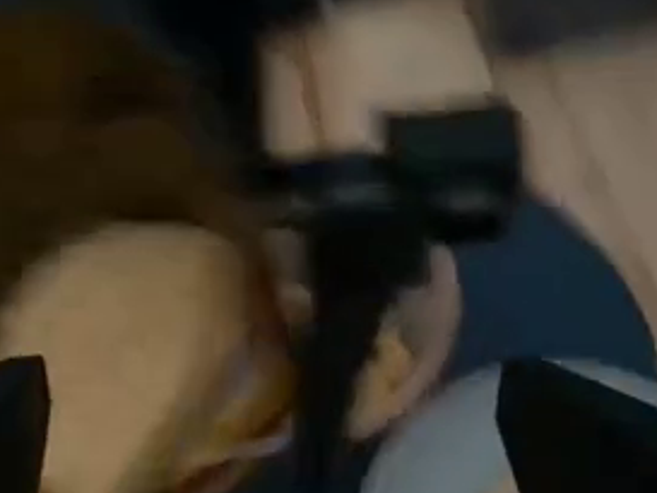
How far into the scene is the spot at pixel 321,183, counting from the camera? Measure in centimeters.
19cm
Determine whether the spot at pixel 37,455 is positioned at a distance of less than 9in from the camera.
Yes
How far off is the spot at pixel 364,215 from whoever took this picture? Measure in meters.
0.19m
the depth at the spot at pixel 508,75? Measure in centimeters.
62cm
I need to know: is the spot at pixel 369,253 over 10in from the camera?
No
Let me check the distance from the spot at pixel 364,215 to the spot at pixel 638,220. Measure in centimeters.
38cm
